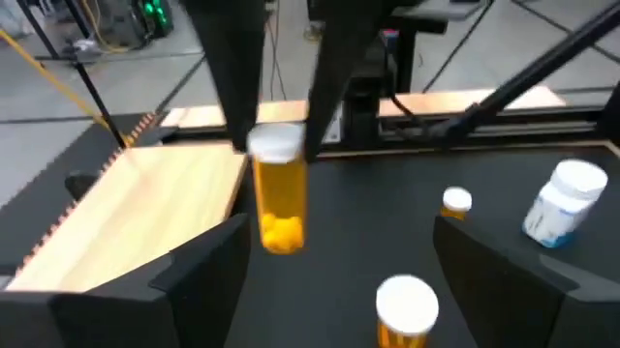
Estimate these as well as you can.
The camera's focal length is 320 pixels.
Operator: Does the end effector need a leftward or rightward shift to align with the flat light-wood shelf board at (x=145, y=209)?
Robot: left
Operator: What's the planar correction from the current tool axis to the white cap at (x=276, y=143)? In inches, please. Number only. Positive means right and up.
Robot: (-1.0, 1.0)
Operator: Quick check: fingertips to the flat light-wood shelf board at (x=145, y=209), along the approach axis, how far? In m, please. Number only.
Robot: 0.232
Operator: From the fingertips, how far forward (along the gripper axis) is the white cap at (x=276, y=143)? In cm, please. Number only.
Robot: 2.6
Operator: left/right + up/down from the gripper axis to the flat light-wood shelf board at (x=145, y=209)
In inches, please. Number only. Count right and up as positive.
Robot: (-8.1, -4.1)
